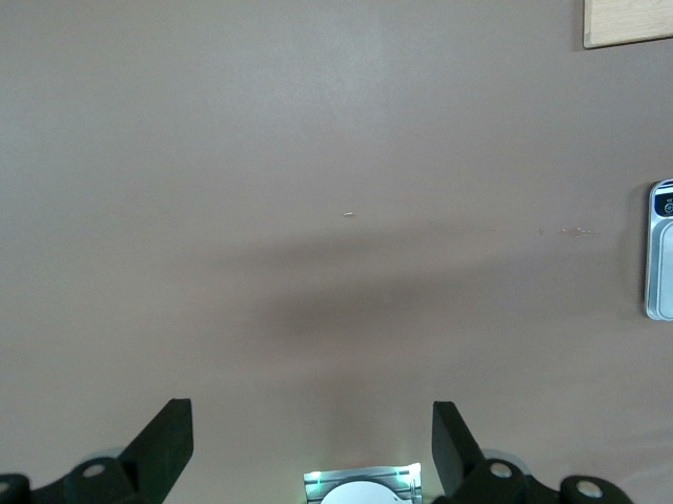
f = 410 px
| the point at 248,134/the point at 200,438 closer to camera | the point at 248,134 |
| the point at 555,267 depth (from camera) | 22.8 inches |
| distance the point at 564,446 to the point at 248,134 | 27.2 inches |
| distant one of the point at 515,215, the point at 564,446 | the point at 564,446 |
| the point at 505,26 camera depth | 19.5 inches |
| estimated depth of the point at 237,66 | 19.9 inches |
| est. distance the point at 515,215 to the point at 237,66 | 16.3 inches |
